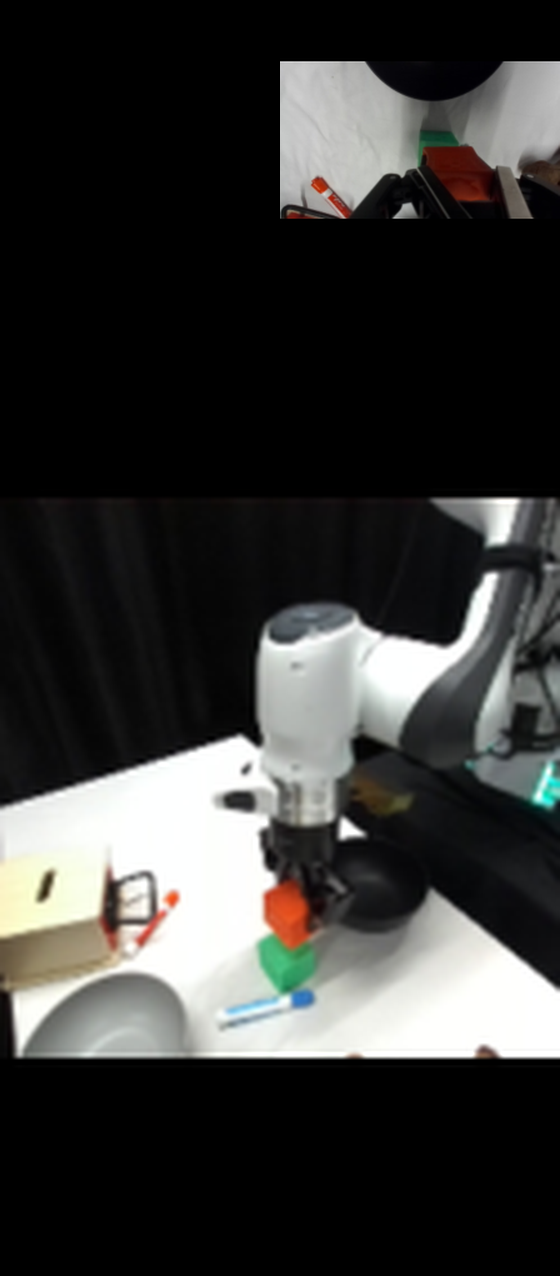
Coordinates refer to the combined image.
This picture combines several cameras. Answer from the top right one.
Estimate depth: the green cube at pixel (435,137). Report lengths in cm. Depth: 22.3 cm.
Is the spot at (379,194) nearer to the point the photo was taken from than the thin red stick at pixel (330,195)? Yes.
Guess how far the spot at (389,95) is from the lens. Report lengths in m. It's 0.231 m away.
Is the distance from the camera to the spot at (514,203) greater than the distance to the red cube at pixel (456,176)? No.
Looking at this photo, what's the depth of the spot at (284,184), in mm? 286 mm, roughly.
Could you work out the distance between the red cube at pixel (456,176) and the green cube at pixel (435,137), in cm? Best guess: 11.2 cm.
